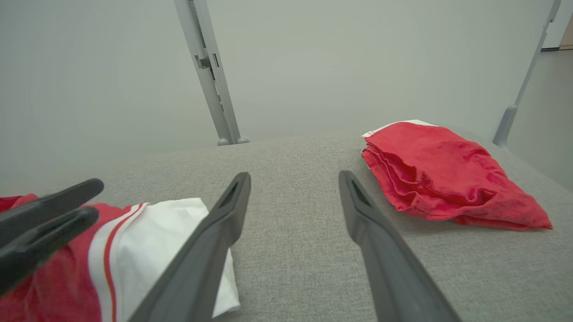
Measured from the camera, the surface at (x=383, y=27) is 570 mm away.
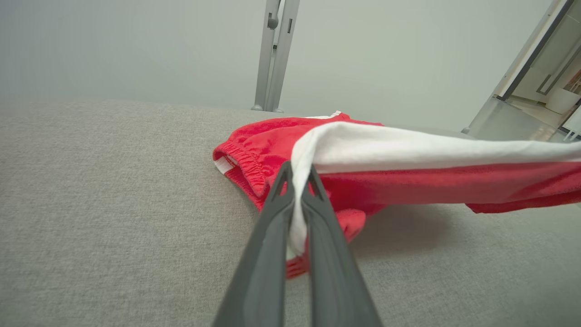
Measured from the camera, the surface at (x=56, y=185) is 187 mm away.
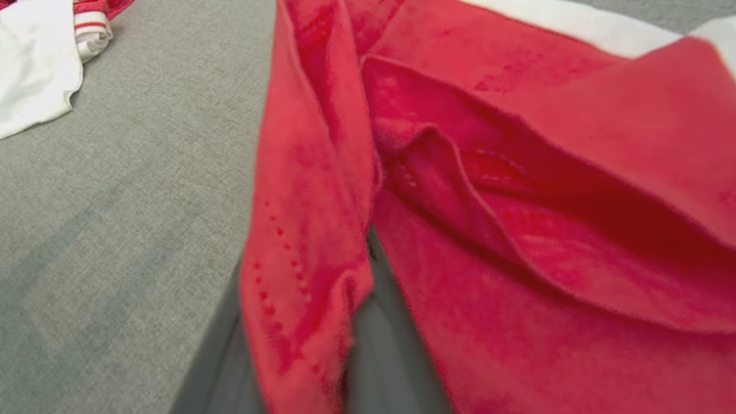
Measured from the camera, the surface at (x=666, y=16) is 221 mm away.
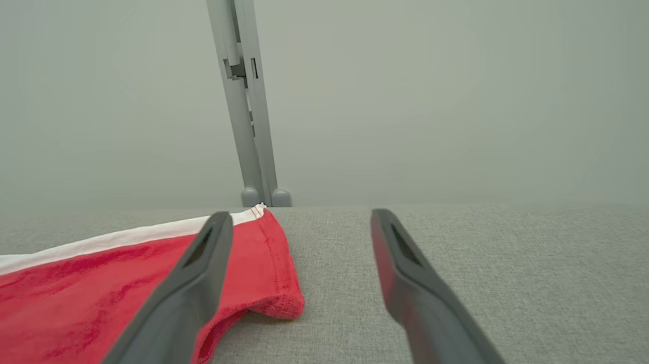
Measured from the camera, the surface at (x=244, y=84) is 641 mm away.
